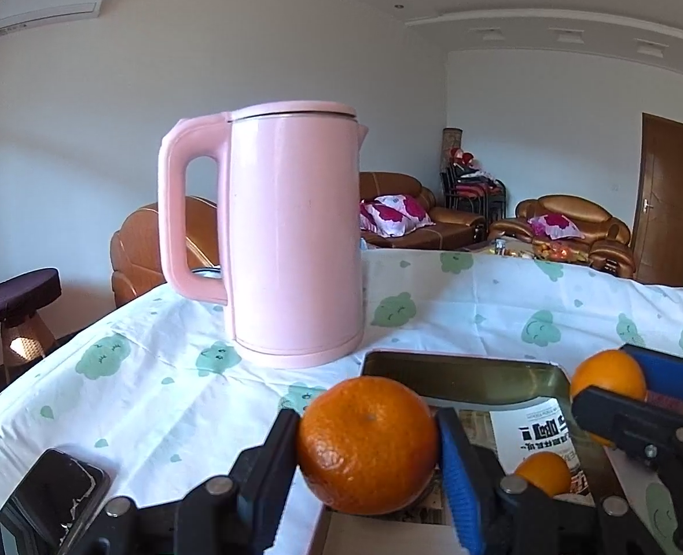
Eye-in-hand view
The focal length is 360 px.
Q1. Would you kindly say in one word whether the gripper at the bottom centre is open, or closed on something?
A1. Closed

Q2. is the spot seen at (470, 367) more distant from the lens than the dimpled mandarin seen at (367, 444)
Return a boolean.
A2. true

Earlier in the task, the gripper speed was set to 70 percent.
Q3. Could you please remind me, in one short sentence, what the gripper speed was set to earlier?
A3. The gripper speed was set to 70 percent.

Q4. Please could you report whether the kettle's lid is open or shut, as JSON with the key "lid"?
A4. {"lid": "shut"}

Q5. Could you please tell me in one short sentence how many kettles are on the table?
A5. There is one kettle on the table.

